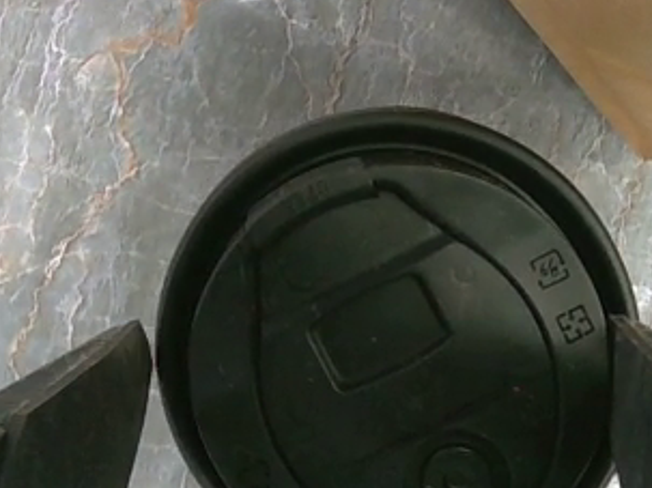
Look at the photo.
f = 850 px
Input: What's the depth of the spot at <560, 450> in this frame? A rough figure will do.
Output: approximately 14 cm
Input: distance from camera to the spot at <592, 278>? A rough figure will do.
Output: approximately 15 cm
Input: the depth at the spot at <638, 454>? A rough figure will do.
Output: approximately 13 cm
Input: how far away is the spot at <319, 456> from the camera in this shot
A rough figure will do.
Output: approximately 15 cm
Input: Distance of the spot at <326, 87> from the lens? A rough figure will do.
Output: approximately 25 cm
